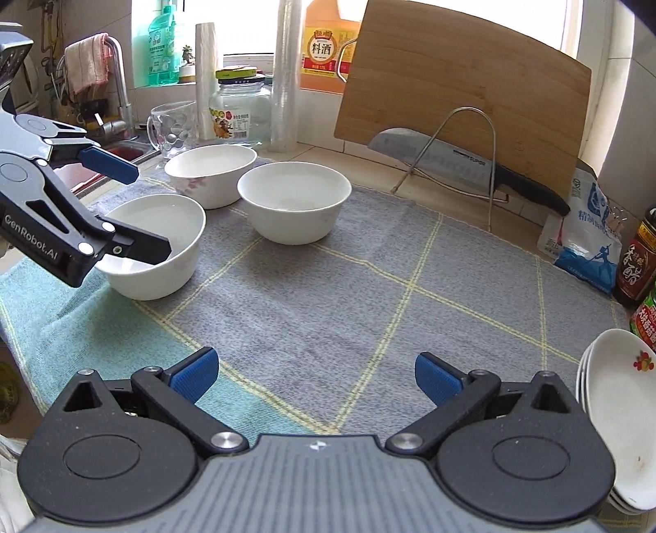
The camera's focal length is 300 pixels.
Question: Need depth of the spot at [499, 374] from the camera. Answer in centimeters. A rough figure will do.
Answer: about 20 centimeters

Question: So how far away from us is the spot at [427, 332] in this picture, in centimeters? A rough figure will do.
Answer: about 23 centimeters

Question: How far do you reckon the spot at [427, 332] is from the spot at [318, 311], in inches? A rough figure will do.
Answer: about 4 inches

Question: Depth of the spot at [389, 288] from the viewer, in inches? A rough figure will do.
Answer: about 11 inches

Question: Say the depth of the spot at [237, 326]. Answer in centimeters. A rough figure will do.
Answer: about 22 centimeters

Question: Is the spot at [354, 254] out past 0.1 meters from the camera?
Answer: yes

